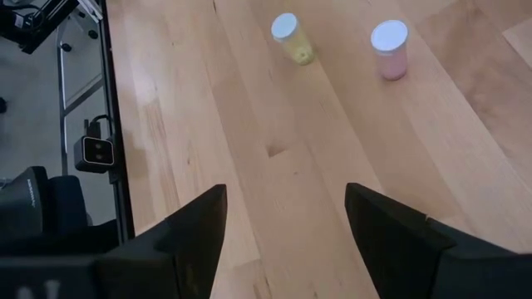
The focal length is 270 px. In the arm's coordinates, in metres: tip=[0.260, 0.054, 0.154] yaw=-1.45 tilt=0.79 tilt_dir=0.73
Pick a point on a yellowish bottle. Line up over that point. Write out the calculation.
Yellowish bottle: at (287, 31)
Spot straight below the gripper: (363, 209)
Offset right in the picture: about -0.042 m
Offset up in the picture: about 0.160 m
Picture right, in the arm's axes = (cos(yaw), sin(yaw)) = (cos(-1.45), sin(-1.45)) = (0.121, -0.993)
Picture up, in the arm's axes = (-sin(yaw), cos(yaw)) = (0.993, 0.121)
Move = offset right * picture right + offset up * picture up = -0.042 * (0.121, -0.993) + 0.160 * (0.993, 0.121) = (0.154, 0.061) m
Goal = tip + move = (0.260, 0.054) + (0.154, 0.061) = (0.414, 0.115) m
Distance to move = sqrt(0.154^2 + 0.061^2) = 0.166 m
Lined up already (within 0.02 m)? 0.166 >= 0.02, so no
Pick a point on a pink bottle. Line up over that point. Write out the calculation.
Pink bottle: at (391, 32)
Spot straight below the gripper: (363, 209)
Offset right in the picture: about 0.043 m
Offset up in the picture: about 0.130 m
Picture right, in the arm's axes = (cos(yaw), sin(yaw)) = (cos(-1.45), sin(-1.45)) = (0.121, -0.993)
Picture up, in the arm's axes = (-sin(yaw), cos(yaw)) = (0.993, 0.121)
Move = offset right * picture right + offset up * picture up = 0.043 * (0.121, -0.993) + 0.130 * (0.993, 0.121) = (0.134, -0.027) m
Goal = tip + move = (0.260, 0.054) + (0.134, -0.027) = (0.394, 0.027) m
Distance to move = sqrt(0.134^2 + (-0.027)^2) = 0.137 m
Lined up already (within 0.02 m)? 0.137 >= 0.02, so no
